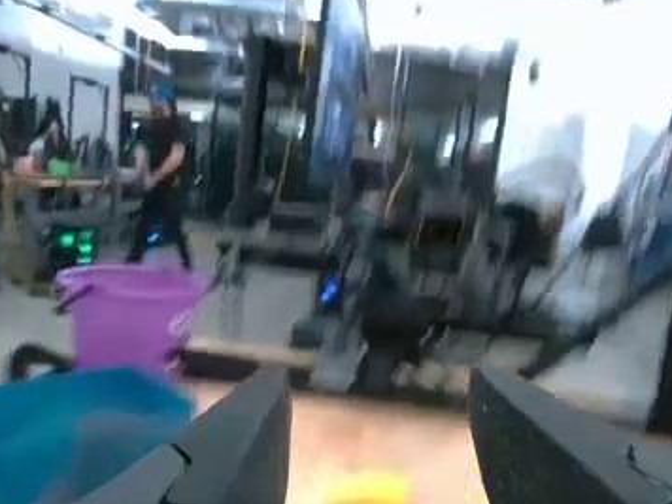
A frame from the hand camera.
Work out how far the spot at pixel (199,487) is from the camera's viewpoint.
6.2 centimeters
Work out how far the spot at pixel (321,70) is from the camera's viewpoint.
120.5 centimeters
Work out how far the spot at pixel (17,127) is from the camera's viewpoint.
435.7 centimeters
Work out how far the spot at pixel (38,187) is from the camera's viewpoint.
444.0 centimeters
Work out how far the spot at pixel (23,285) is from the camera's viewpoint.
436.3 centimeters
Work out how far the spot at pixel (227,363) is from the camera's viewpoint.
79.5 centimeters
